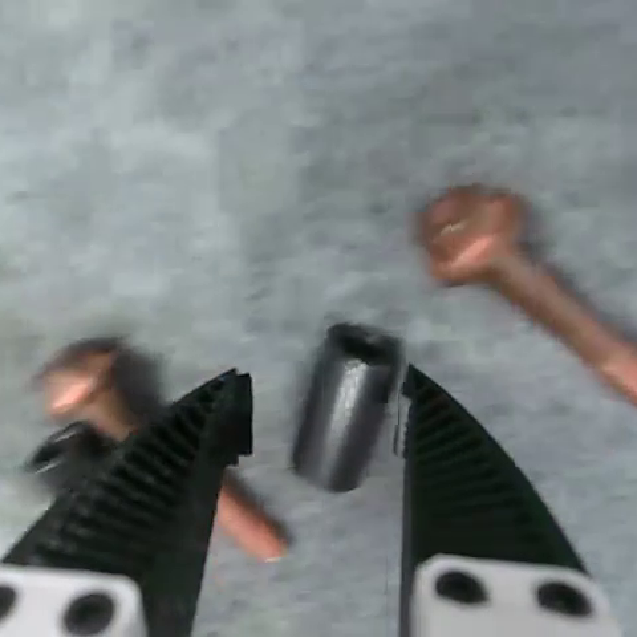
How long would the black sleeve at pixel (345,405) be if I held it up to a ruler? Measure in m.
0.036
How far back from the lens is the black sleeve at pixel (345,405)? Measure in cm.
12.2
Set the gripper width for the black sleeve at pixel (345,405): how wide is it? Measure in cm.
1.7
